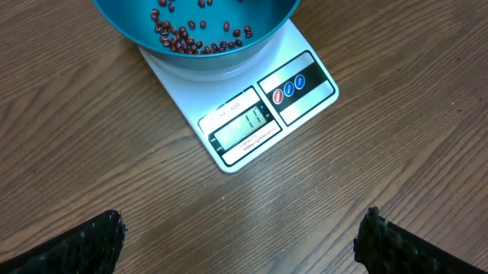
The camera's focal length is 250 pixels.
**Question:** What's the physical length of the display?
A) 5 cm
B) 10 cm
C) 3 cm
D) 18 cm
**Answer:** A)

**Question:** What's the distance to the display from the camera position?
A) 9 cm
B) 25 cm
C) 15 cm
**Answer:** B)

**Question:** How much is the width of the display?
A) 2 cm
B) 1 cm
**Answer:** A)

